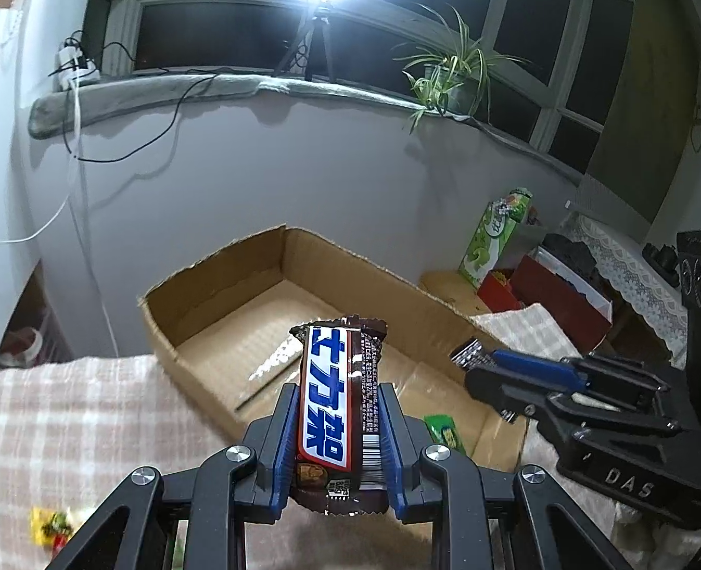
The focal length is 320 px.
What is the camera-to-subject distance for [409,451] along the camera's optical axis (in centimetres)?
7.8

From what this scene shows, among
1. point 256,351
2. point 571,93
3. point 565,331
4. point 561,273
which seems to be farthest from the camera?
point 571,93

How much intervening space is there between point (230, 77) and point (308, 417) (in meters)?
0.537

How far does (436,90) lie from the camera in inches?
19.82

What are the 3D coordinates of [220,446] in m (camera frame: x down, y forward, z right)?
(0.106, 0.179, -0.086)

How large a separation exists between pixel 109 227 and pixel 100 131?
0.616ft

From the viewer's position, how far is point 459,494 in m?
0.059

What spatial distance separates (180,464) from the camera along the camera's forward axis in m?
0.160

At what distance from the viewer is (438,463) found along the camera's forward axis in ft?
0.231

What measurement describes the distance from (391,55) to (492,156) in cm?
36.2

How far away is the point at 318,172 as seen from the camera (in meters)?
0.597

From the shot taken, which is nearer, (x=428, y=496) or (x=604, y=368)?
(x=428, y=496)

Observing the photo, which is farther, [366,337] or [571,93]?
[571,93]

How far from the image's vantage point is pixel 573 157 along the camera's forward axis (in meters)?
1.603

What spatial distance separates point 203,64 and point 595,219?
163.1cm

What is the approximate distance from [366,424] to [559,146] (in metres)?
2.306

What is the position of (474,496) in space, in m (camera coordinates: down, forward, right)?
(0.048, 0.058, 0.029)

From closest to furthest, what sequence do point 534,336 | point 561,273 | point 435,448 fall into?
point 435,448
point 534,336
point 561,273

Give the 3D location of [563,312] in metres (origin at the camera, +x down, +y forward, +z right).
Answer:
(0.060, 0.689, 0.550)

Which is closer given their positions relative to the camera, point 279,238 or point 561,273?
point 279,238

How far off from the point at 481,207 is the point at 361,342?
0.834 metres

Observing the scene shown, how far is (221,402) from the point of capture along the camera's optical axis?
14.4cm

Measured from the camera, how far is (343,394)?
10.5 centimetres
